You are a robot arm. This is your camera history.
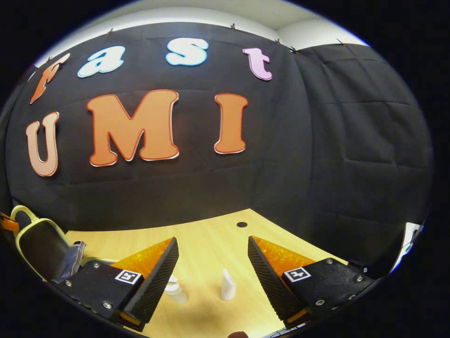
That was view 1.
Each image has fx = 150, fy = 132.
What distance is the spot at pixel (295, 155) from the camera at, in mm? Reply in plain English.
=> Its depth is about 824 millimeters.
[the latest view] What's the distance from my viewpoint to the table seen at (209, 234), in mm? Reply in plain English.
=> About 613 millimeters from the camera.
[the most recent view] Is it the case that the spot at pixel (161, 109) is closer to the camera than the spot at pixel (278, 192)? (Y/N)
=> Y
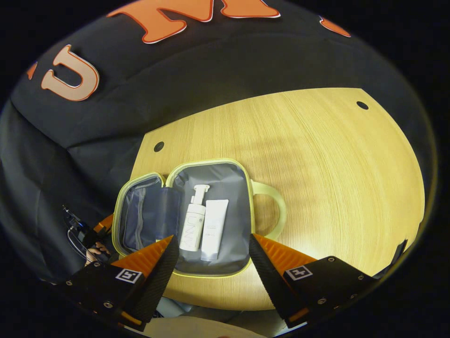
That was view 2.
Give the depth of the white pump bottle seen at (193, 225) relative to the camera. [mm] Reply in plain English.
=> Its depth is about 317 millimeters.
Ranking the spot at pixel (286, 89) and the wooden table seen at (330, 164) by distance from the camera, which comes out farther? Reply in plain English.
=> The spot at pixel (286, 89), it's more distant.
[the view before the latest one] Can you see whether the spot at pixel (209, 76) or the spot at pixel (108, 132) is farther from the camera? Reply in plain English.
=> The spot at pixel (209, 76) is further.
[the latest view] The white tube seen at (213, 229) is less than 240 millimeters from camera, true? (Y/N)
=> N
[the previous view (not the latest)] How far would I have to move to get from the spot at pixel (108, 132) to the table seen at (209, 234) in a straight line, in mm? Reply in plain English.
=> Estimated: 641 millimeters.
